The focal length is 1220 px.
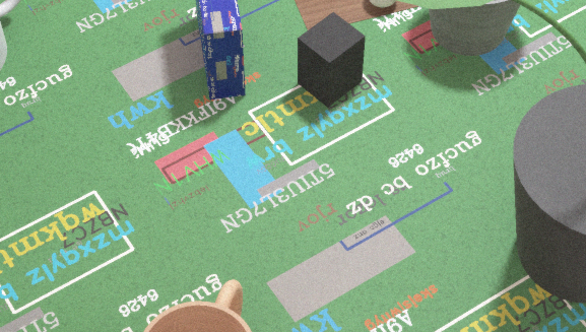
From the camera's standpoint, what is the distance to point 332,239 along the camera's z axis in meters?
0.922

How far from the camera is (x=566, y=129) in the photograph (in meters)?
0.836

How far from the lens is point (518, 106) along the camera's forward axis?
99.4 cm

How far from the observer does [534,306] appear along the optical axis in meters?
0.890

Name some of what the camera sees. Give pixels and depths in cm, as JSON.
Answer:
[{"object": "box", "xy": [218, 22], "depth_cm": 93.6}, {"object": "block", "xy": [330, 59], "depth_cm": 94.9}]

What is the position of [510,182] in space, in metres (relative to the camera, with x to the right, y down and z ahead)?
(0.167, 0.012, 0.951)

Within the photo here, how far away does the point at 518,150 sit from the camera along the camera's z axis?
826 millimetres

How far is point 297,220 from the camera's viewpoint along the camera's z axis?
931mm

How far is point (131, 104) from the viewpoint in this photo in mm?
995

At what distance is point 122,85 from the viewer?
3.301 feet

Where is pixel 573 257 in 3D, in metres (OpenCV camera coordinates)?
(0.187, 0.061, 0.825)
